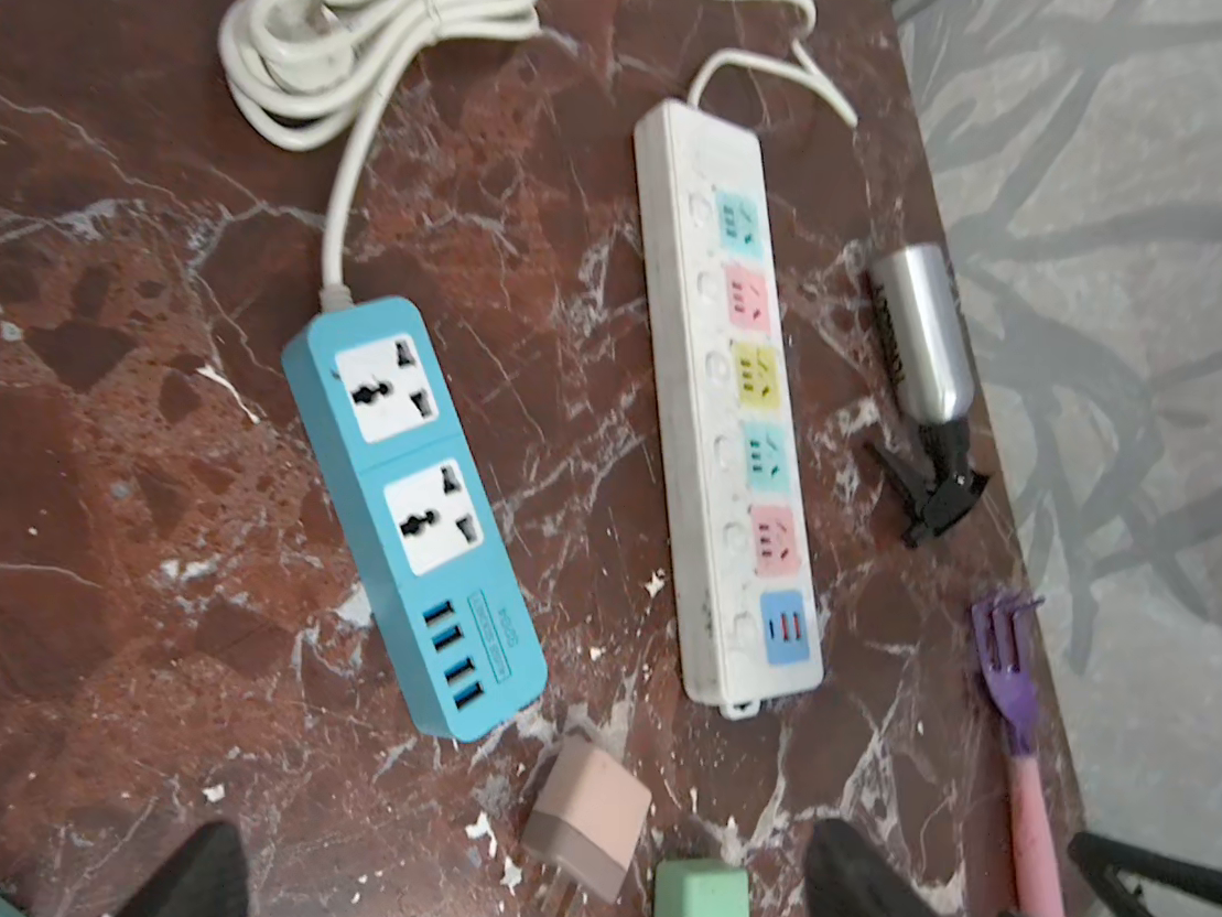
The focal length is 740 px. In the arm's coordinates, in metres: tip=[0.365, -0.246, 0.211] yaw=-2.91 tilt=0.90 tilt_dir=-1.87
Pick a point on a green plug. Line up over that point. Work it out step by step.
Green plug: at (703, 892)
Going straight down, the gripper lands at: (203, 744)
Error right in the image ≈ 0.213 m
Error up in the image ≈ -0.068 m
Image right, in the arm's axes = (cos(yaw), sin(yaw)) = (cos(-2.91), sin(-2.91)) = (-0.973, -0.230)
Image up, in the arm's axes = (-sin(yaw), cos(yaw)) = (0.230, -0.973)
Move = error right · image right + error up · image up = 0.213 · (-0.973, -0.230) + (-0.068) · (0.230, -0.973) = (-0.223, 0.017) m
Target = tip + move = (0.365, -0.246) + (-0.223, 0.017) = (0.142, -0.229) m
Length of the move = √((-0.223)² + 0.017²) = 0.224 m
Already lined up (within 0.02 m)? 0.224 ≥ 0.02, so no
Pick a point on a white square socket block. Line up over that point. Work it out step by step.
White square socket block: at (741, 547)
Going straight down, the gripper lands at: (203, 744)
Error right in the image ≈ 0.241 m
Error up in the image ≈ 0.078 m
Image right, in the arm's axes = (cos(yaw), sin(yaw)) = (cos(-2.91), sin(-2.91)) = (-0.973, -0.230)
Image up, in the arm's axes = (-sin(yaw), cos(yaw)) = (0.230, -0.973)
Move = error right · image right + error up · image up = 0.241 · (-0.973, -0.230) + 0.078 · (0.230, -0.973) = (-0.217, -0.131) m
Target = tip + move = (0.365, -0.246) + (-0.217, -0.131) = (0.148, -0.377) m
Length of the move = √((-0.217)² + (-0.131)²) = 0.253 m
Already lined up (within 0.02 m)? 0.253 ≥ 0.02, so no
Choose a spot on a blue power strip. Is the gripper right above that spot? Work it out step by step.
Blue power strip: at (366, 377)
Going straight down, the gripper lands at: (203, 744)
Error right in the image ≈ 0.038 m
Error up in the image ≈ 0.122 m
Image right, in the arm's axes = (cos(yaw), sin(yaw)) = (cos(-2.91), sin(-2.91)) = (-0.973, -0.230)
Image up, in the arm's axes = (-sin(yaw), cos(yaw)) = (0.230, -0.973)
Move = error right · image right + error up · image up = 0.038 · (-0.973, -0.230) + 0.122 · (0.230, -0.973) = (-0.009, -0.127) m
Target = tip + move = (0.365, -0.246) + (-0.009, -0.127) = (0.356, -0.373) m
Length of the move = √((-0.009)² + (-0.127)²) = 0.127 m
Lined up (within 0.02 m)? 0.127 ≥ 0.02, so no
